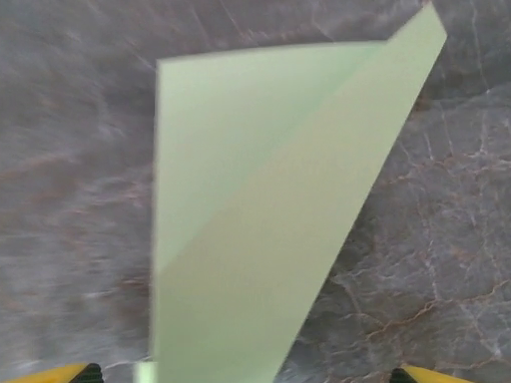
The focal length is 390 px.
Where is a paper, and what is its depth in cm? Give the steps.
Location: (276, 137)
Opposite edges: (155, 176), (330, 264)
Apparent span = sqrt((330 - 155)^2 + (264 - 176)^2) = 196 px
True span ≈ 6.4 cm
Depth = focal length * true span / apparent span = 390 * 6.4 / 196 = 12.7 cm
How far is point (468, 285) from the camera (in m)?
0.114
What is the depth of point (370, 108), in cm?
11.4
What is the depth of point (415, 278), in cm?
11.7
